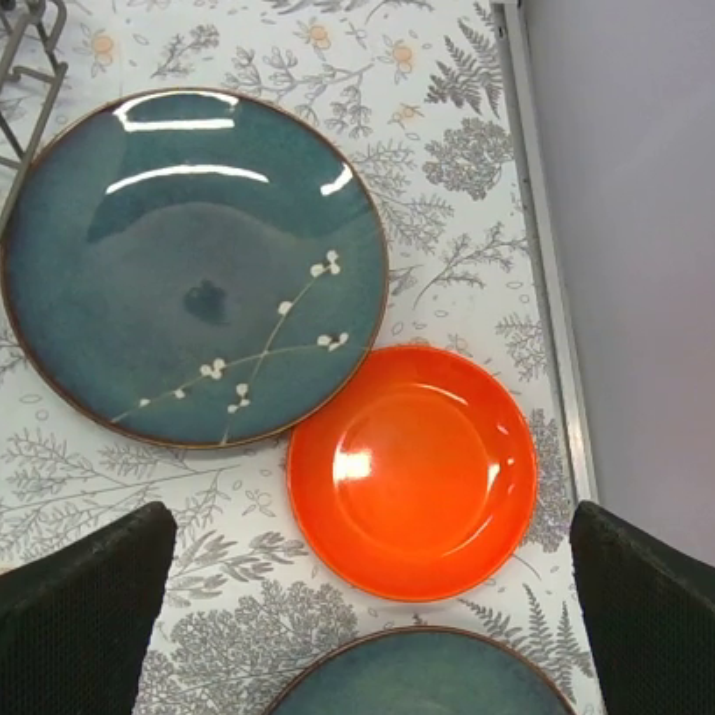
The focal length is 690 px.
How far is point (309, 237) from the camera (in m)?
0.418
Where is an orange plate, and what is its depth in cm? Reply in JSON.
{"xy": [414, 470], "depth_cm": 41.9}
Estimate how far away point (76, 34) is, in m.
0.425
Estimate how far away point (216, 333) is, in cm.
40.6
